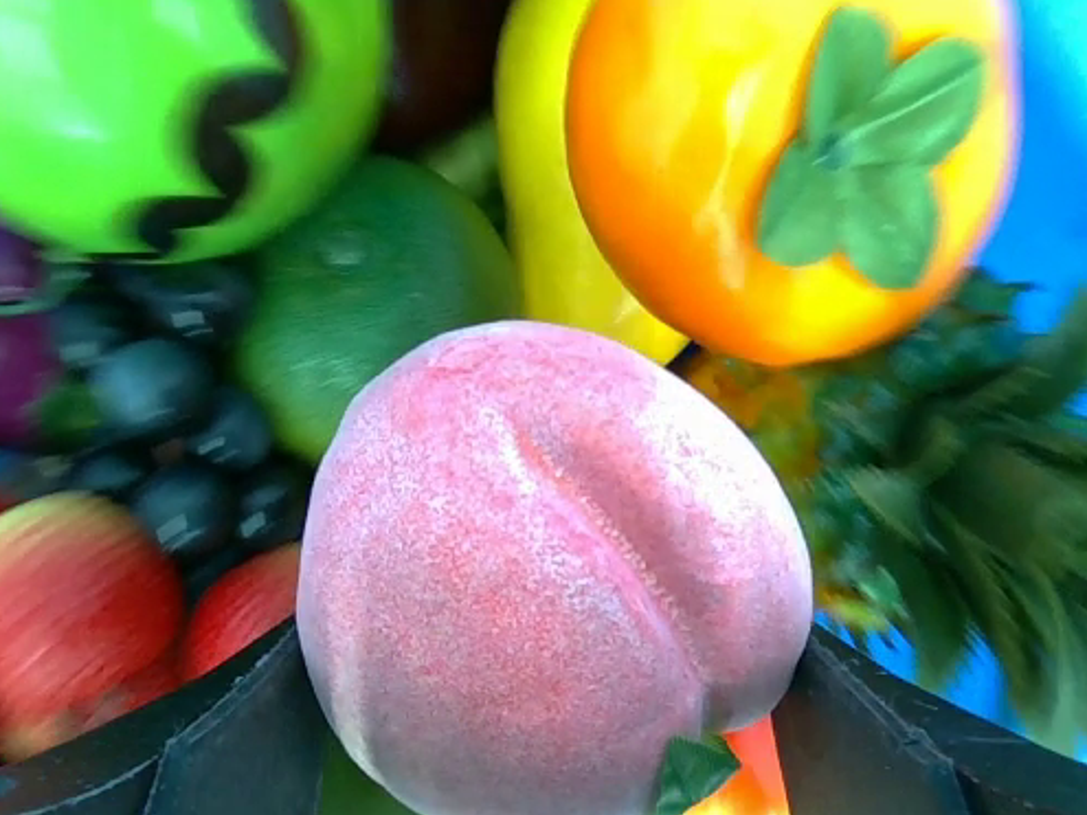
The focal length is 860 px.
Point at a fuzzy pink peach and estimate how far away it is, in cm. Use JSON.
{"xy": [556, 581], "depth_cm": 10.8}
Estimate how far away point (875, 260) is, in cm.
14.7
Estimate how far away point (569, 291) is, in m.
0.201
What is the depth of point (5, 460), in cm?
19.3
